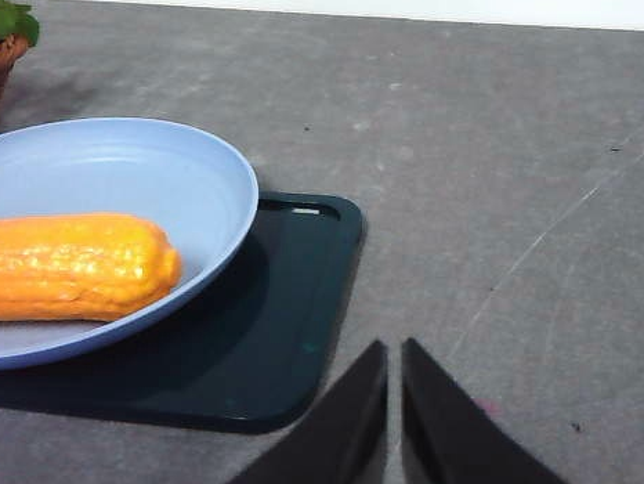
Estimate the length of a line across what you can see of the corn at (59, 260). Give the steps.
Actual size ≈ 4.5 cm
Edges: (59, 216), (59, 320)
Size in pixels = 320 - 216 = 104 px
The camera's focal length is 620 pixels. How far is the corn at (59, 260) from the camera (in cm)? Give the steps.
Distance = focal length × actual size / size in pixels = 620 × 4.5 / 104 = 26.8 cm
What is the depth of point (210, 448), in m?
0.238
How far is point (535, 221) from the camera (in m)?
0.366
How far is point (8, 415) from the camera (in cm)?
24.8
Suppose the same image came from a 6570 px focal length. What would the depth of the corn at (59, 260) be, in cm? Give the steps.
Distance = focal length × actual size / size in pixels = 6570 × 4.5 / 104 = 284.3 cm
